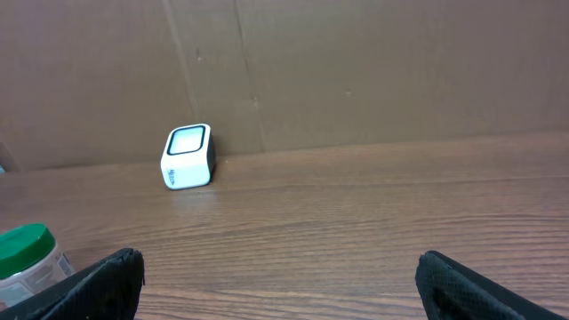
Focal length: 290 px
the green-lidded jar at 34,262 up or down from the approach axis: down
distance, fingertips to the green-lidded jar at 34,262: 36.1 centimeters
